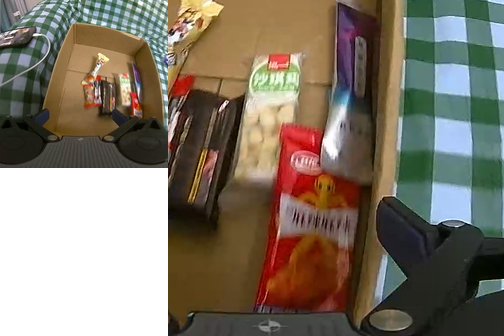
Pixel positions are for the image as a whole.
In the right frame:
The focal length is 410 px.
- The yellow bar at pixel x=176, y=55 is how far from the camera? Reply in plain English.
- The distance between the lens and the yellow bar at pixel x=176, y=55 is 0.31 m.
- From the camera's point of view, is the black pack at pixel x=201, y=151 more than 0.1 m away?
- Yes
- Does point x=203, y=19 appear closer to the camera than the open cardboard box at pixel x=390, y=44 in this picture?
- No
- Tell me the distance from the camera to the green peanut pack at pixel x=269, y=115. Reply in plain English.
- The camera sees the green peanut pack at pixel x=269, y=115 at a depth of 0.28 m.
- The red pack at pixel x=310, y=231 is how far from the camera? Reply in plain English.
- The z-distance from the camera to the red pack at pixel x=310, y=231 is 0.25 m.
